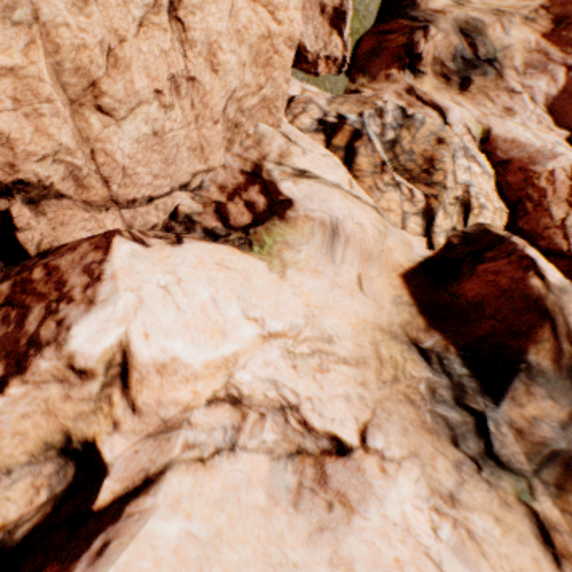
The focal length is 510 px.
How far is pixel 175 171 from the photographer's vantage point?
26.0ft

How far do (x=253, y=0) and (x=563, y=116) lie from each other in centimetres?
763

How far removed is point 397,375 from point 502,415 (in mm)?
1461

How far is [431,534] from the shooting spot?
20.4ft

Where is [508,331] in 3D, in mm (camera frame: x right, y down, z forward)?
(3203, 582, 8558)

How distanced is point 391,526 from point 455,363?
3.14m

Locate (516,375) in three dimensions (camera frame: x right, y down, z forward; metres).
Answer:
(3.12, 1.15, 8.17)

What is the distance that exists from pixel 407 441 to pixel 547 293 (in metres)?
3.37

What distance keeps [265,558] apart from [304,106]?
773 centimetres

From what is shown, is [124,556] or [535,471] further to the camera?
[535,471]

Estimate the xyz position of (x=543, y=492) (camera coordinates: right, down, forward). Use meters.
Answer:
(3.05, 2.43, 7.44)

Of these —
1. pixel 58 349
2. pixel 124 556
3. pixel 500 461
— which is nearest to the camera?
pixel 124 556

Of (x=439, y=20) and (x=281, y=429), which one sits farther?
(x=439, y=20)

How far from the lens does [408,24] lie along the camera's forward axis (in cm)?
1162

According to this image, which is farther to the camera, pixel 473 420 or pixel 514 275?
pixel 514 275

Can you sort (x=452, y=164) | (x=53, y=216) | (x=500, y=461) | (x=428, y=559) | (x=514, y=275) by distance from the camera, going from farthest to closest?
(x=452, y=164), (x=514, y=275), (x=500, y=461), (x=53, y=216), (x=428, y=559)

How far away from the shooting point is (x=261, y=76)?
27.7 feet

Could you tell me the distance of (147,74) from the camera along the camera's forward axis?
7028mm

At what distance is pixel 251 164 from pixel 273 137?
782mm

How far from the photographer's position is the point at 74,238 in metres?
6.96

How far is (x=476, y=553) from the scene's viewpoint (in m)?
6.46

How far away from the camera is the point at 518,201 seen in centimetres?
1139

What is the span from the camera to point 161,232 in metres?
7.39
